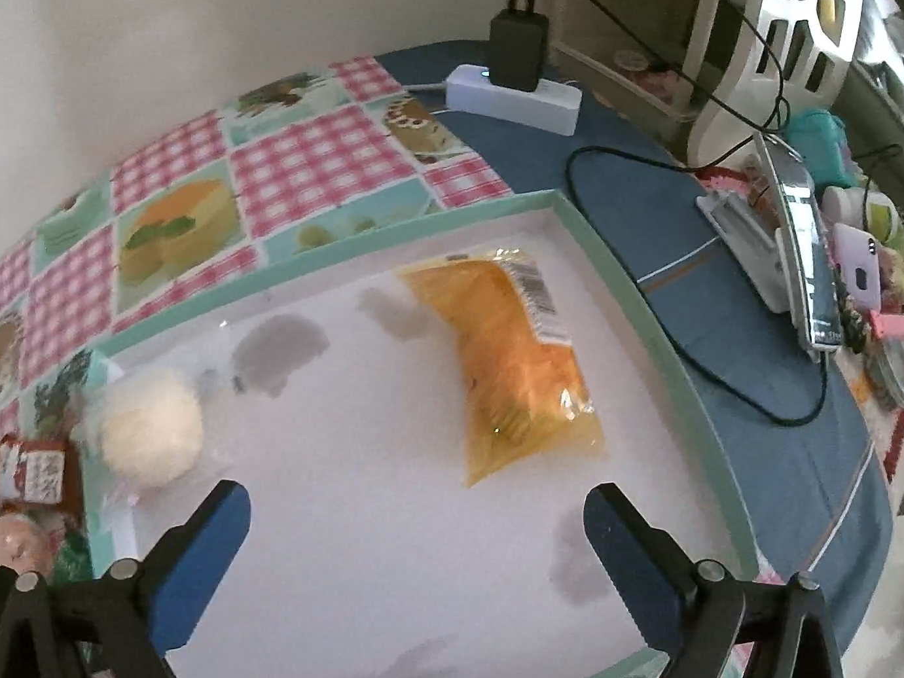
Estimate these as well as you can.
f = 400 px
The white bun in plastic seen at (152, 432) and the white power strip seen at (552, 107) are 34.3 centimeters apart.
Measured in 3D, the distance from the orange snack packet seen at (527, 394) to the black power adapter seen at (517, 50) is 26.6 centimeters.
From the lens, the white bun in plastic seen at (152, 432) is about 14.8 centimeters away.
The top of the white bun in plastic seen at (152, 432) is 4.5 centimeters above the tabletop.
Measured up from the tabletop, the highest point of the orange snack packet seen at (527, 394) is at 4.7 centimeters.
